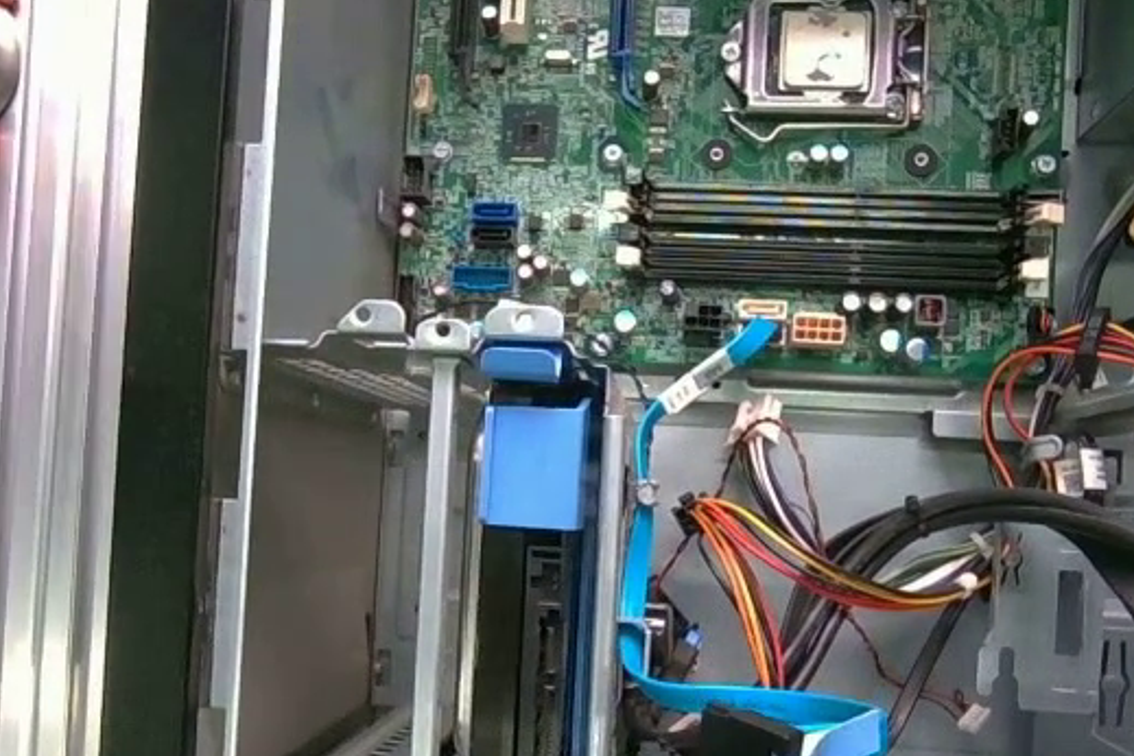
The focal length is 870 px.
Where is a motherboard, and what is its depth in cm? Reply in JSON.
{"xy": [674, 145], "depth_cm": 33.0}
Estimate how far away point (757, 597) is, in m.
0.27
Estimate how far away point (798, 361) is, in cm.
32.5
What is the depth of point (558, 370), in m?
0.19
